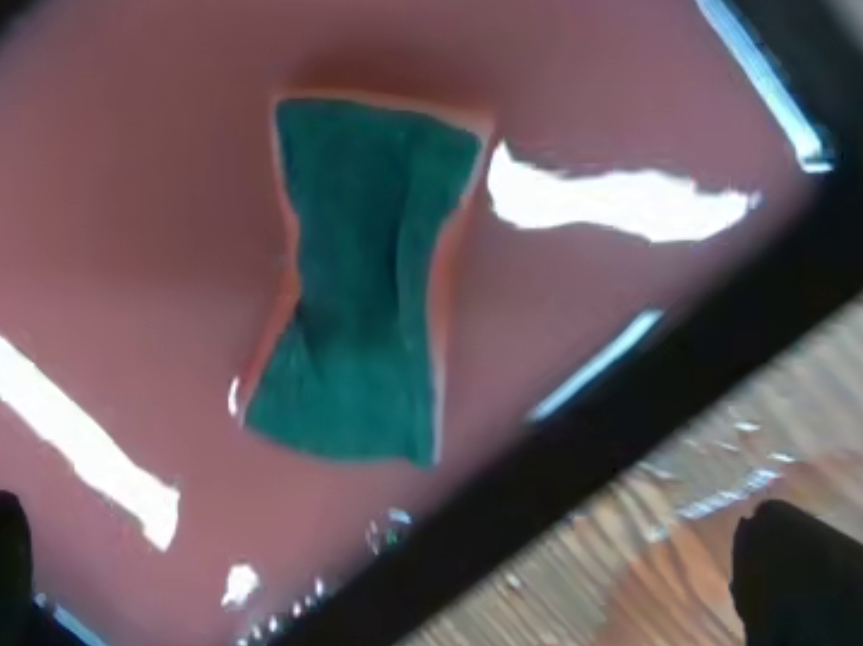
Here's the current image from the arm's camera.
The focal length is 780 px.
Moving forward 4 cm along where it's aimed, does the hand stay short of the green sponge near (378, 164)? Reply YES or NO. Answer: YES
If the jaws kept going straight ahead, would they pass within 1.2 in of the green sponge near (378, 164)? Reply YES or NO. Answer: YES
